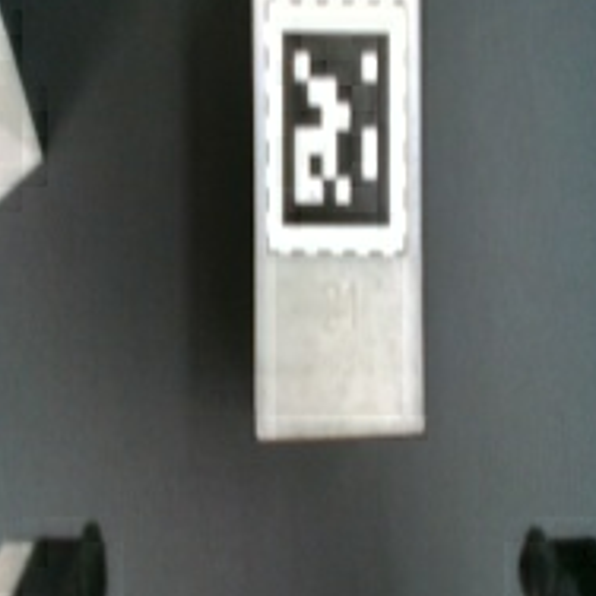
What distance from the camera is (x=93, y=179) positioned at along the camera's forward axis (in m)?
0.114

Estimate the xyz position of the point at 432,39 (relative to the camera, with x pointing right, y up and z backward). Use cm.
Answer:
(3.2, 3.5, -12.3)

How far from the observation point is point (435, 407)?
119mm

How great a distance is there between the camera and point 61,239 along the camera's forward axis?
0.113 m

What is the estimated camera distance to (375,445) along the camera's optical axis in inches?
4.61

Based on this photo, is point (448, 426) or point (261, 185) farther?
point (448, 426)

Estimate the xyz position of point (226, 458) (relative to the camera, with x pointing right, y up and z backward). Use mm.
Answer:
(-16, -21, -114)

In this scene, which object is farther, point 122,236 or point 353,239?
point 122,236

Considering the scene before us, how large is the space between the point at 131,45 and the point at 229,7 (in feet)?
0.077

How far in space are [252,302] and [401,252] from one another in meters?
0.040

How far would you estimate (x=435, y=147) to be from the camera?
0.399 feet

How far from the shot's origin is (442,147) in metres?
0.122

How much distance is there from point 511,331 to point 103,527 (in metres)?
0.098

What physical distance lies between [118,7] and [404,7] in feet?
0.217

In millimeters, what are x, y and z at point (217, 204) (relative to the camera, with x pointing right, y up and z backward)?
(-19, 12, -116)

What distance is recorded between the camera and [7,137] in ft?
0.320

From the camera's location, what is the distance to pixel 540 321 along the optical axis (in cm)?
12.2

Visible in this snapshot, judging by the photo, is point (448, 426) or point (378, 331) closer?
point (378, 331)

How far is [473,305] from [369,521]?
0.125ft

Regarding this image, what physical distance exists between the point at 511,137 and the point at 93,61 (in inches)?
3.92

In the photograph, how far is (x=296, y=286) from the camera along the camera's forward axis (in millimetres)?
86
